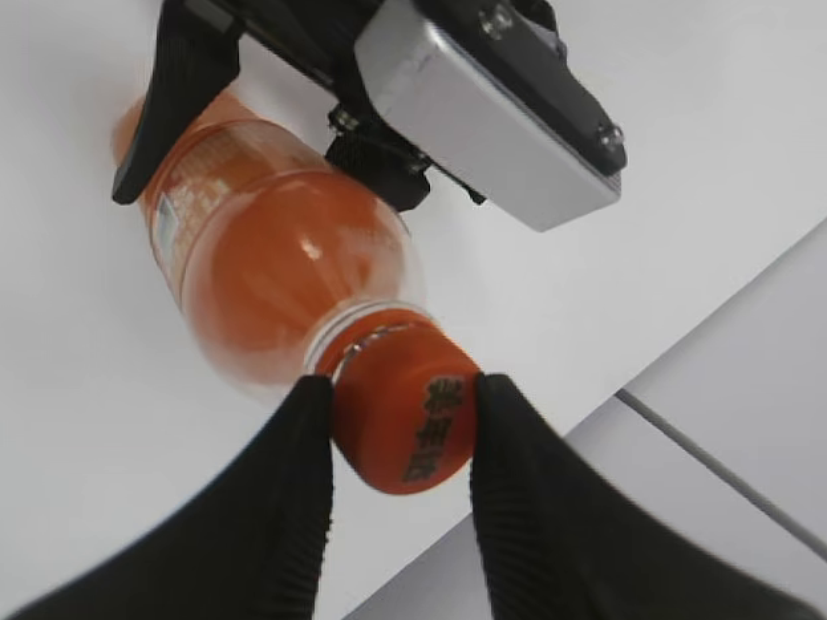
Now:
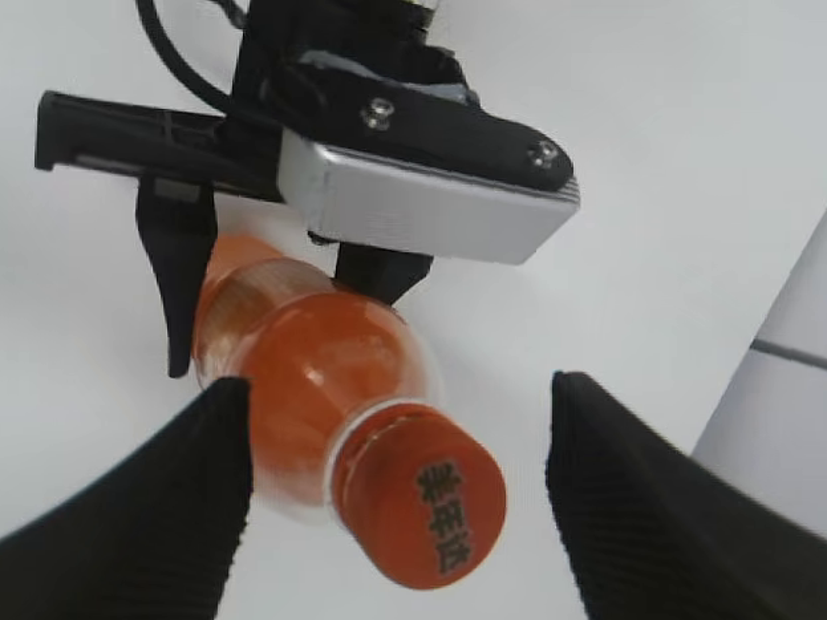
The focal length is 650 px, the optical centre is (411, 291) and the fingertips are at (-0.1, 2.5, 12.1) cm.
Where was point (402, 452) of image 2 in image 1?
[418, 354]
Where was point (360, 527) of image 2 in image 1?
[347, 415]
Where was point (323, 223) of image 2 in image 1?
[394, 107]
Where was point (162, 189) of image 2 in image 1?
[194, 3]
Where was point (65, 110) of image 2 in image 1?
out of view
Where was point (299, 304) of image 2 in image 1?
[307, 177]
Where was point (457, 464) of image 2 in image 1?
[464, 385]
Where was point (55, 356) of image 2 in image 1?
out of view
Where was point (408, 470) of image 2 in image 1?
[422, 373]
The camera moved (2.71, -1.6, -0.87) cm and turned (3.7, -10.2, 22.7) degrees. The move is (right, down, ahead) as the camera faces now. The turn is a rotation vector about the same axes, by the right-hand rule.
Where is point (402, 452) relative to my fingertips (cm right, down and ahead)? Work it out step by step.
In image 1: (418, 354)
Lens distortion: small
Corrected for the turn = (418, 354) rotated by (-3.7, 10.2, -22.7) degrees = (566, 367)
Shift in x = 566 − 402 = 164 px
Pixels from centre = 566 − 411 = 155 px
Depth = (focal length × move right − pixels from centre × move ahead) ÷ shift = (650 × 2.71 − 155 × (-0.87)) ÷ 164 = (1761.5 − (-134.85)) ÷ 164 = 1896.35 ÷ 164 = 11.6 cm
Right of the camera = (x − centre x) × depth ÷ focal length = (402 − 411) × 11.6 ÷ 650 = -0.2 cm
Down from the camera = (y − centre y) × depth ÷ focal length = (452 − 291) × 11.6 ÷ 650 = 2.9 cm
From the fingertips = (right, down, depth) − fingertips = (-0.2, 2.9, 11.6) − (-0.1, 2.5, 12.1) = (-0.1, 0.4, -0.5) cm
Would closing now pinch that exact spot? yes
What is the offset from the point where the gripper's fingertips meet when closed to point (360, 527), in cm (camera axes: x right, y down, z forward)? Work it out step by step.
In image 1: (347, 415)
Lens distortion: small
Corrected for the turn = (347, 415) rotated by (-3.7, 10.2, -22.7) degrees = (522, 451)
Shift in x = 522 − 360 = 162 px
Pixels from centre = 522 − 411 = 111 px
Depth = (focal length × move right − pixels from centre × move ahead) ÷ shift = (650 × 2.71 − 111 × (-0.87)) ÷ 162 = (1761.5 − (-96.57)) ÷ 162 = 1858.07 ÷ 162 = 11.5 cm
Right of the camera = (x − centre x) × depth ÷ focal length = (360 − 411) × 11.5 ÷ 650 = -0.9 cm
Down from the camera = (y − centre y) × depth ÷ focal length = (527 − 291) × 11.5 ÷ 650 = 4.2 cm
From the fingertips = (right, down, depth) − fingertips = (-0.9, 4.2, 11.5) − (-0.1, 2.5, 12.1) = (-0.8, 1.7, -0.6) cm
Would closing now pinch that exact spot? maybe
